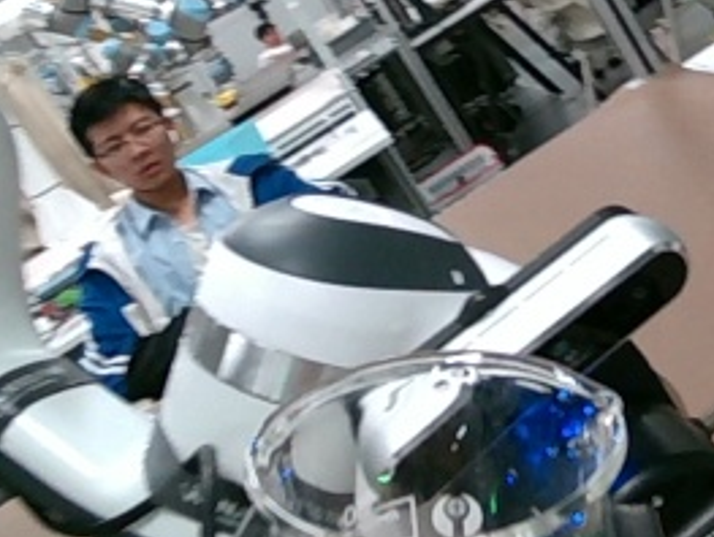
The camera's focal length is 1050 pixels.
distance camera point <104, 296>

Approx. 2233 mm.

What is the Euclidean distance between point <571, 283> and point <644, 283>?

Approx. 22 mm.

Check whether the distance from the camera to point <571, 283> is below 510 mm.

Yes.

the depth at point <644, 283>?

Approx. 310 mm.

